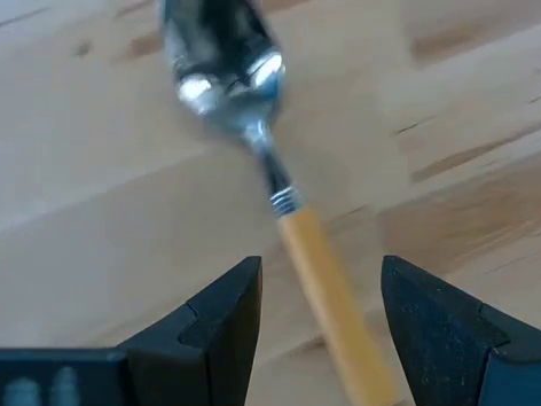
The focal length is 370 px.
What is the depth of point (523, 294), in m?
0.176
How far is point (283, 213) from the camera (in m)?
0.153
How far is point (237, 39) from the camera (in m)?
0.135
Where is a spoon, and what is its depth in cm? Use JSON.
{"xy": [222, 52], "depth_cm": 13.5}
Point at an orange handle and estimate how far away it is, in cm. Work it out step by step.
Pixel: (365, 373)
Endpoints: (318, 320), (357, 303)
Span in the image = √((357 − 318)² + (320 − 303)²) = 43 px
Physical span ≈ 1.7 cm
Distance = focal length × physical span ÷ span in the image = 370 × 1.7 ÷ 43 = 14.6 cm
